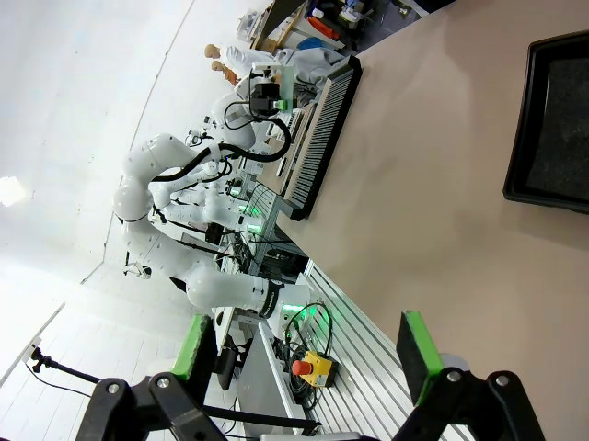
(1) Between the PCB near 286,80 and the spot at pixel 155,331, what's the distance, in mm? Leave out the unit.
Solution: 3917
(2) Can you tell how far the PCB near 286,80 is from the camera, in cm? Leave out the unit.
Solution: 81.6
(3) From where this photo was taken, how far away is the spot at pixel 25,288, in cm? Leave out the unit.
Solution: 320.0
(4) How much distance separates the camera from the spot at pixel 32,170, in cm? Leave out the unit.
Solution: 412.3
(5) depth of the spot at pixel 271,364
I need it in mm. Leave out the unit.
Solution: 1059
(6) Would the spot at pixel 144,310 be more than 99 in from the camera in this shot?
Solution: Yes.
